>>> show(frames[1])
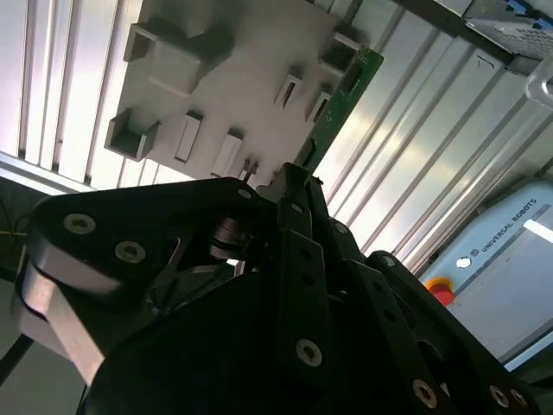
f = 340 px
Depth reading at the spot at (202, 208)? roughly 3.9 in
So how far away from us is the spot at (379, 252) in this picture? roughly 5.0 in
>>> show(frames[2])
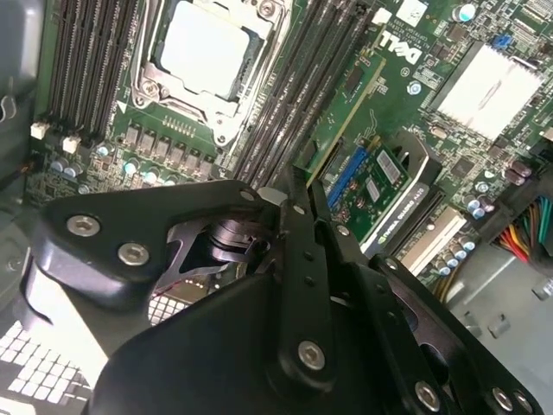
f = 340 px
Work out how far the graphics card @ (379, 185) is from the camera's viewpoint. roughly 7.2 in
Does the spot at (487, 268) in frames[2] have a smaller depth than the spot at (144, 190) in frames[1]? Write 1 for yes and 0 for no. 0
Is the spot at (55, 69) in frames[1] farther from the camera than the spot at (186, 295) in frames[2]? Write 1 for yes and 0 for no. 1
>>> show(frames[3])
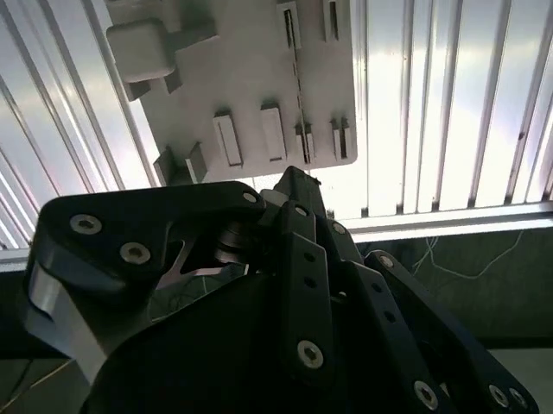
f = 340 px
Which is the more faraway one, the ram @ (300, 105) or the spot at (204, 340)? the ram @ (300, 105)
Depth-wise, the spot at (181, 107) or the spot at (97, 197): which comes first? the spot at (97, 197)
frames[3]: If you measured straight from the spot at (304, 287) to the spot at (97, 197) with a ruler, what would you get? roughly 2.2 in
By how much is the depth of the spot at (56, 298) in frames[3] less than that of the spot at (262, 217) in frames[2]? 2.0 in
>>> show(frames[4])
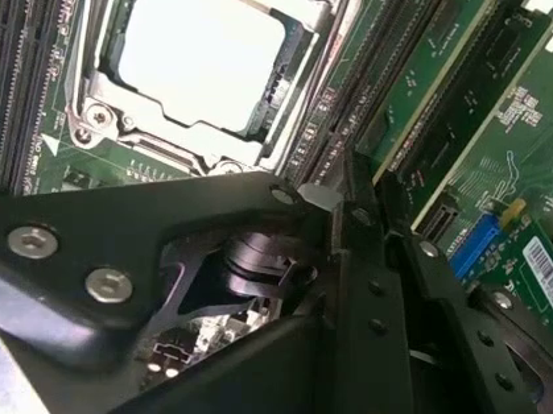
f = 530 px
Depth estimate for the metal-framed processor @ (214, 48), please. roughly 6.3 in
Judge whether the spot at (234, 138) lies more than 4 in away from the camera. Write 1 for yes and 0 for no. 1
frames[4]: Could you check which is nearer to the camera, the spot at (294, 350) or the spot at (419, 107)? the spot at (294, 350)
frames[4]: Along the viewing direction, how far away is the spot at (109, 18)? roughly 6.3 in
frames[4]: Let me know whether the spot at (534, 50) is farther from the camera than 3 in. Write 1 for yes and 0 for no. 1
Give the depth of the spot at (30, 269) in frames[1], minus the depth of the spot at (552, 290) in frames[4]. -2.6 in
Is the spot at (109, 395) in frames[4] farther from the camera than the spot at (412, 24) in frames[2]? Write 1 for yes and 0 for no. 0
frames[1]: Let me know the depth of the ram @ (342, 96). roughly 6.3 in
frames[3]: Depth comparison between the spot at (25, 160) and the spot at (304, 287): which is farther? the spot at (25, 160)
